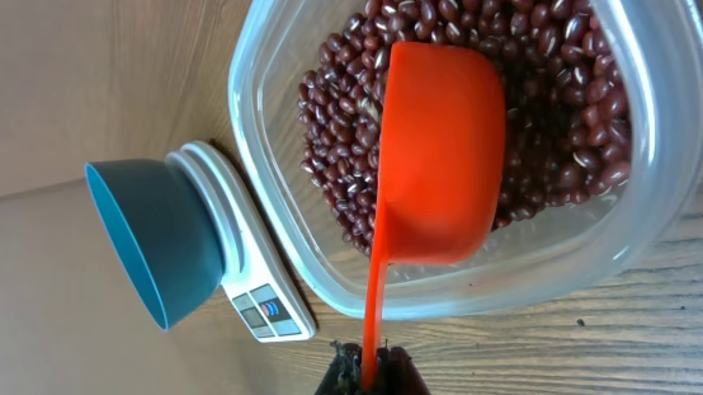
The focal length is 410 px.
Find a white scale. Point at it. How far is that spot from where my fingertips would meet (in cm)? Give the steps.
Where the fingertips would meet: at (383, 367), depth ≈ 9.5 cm
White scale: at (258, 285), depth ≈ 39.3 cm
Forward = object depth − fingertip depth = 39.3 − 9.5 = 29.8 cm
Right of the fingertips ≈ -12.0 cm
Down from the fingertips ≈ 3.1 cm
Distance = √(forward² + right² + down²) = √(29.8² + (-12.0)² + 3.1²) = 32.3 cm
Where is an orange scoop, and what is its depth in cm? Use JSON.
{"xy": [444, 103], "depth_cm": 10.3}
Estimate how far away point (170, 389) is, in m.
1.04
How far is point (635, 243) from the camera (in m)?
0.08
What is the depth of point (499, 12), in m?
0.12
